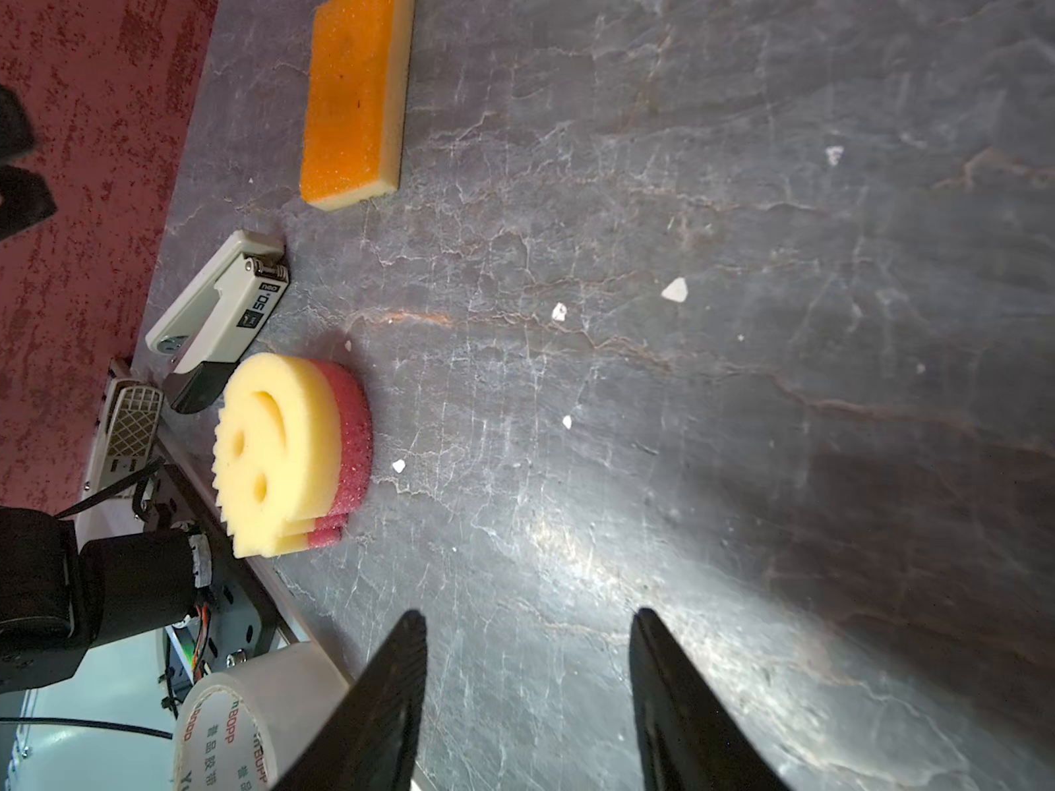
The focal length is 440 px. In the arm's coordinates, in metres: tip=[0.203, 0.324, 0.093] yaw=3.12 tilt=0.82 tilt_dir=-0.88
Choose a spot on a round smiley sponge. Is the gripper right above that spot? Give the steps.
Round smiley sponge: pixel (293, 430)
Spot straight below the gripper: (649, 562)
Error right in the image ≈ -0.166 m
Error up in the image ≈ 0.045 m
Image right, in the arm's axes = (cos(yaw), sin(yaw)) = (cos(3.12), sin(3.12)) = (-1.000, 0.022)
Image up, in the arm's axes = (-sin(yaw), cos(yaw)) = (-0.022, -1.000)
Move = error right × image right + error up × image up = -0.166 × (-1.000, 0.022) + 0.045 × (-0.022, -1.000) = (0.165, -0.049) m
Target = tip + move = (0.203, 0.324) + (0.165, -0.049) = (0.368, 0.275) m
Length of the move = √(0.165² + (-0.049)²) = 0.172 m
Lined up (within 0.02 m)? 0.172 ≥ 0.02, so no
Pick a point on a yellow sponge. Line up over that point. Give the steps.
Yellow sponge: pixel (351, 169)
Spot straight below the gripper: (649, 562)
Error right in the image ≈ -0.155 m
Error up in the image ≈ 0.182 m
Image right, in the arm's axes = (cos(yaw), sin(yaw)) = (cos(3.12), sin(3.12)) = (-1.000, 0.022)
Image up, in the arm's axes = (-sin(yaw), cos(yaw)) = (-0.022, -1.000)
Move = error right × image right + error up × image up = -0.155 × (-1.000, 0.022) + 0.182 × (-0.022, -1.000) = (0.151, -0.185) m
Target = tip + move = (0.203, 0.324) + (0.151, -0.185) = (0.354, 0.139) m
Length of the move = √(0.151² + (-0.185)²) = 0.239 m
Already lined up (within 0.02 m)? 0.239 ≥ 0.02, so no
